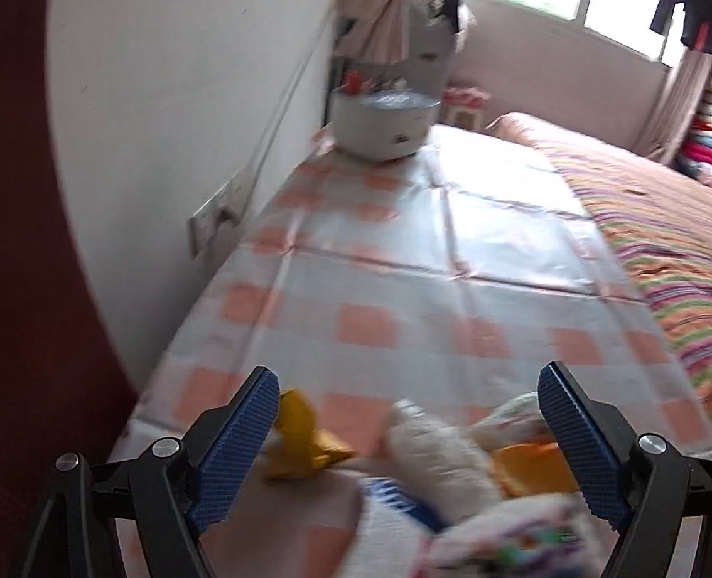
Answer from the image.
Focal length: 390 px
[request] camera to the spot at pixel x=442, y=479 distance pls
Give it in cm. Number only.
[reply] 20.1
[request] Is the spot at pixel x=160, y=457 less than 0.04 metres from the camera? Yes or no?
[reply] no
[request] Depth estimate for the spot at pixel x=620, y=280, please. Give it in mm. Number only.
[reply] 476
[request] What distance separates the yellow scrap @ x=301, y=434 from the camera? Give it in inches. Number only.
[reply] 8.3
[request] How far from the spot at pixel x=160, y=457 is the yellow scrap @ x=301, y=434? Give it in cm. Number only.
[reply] 14.7
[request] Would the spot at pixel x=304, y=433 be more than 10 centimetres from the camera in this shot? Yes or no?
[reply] yes
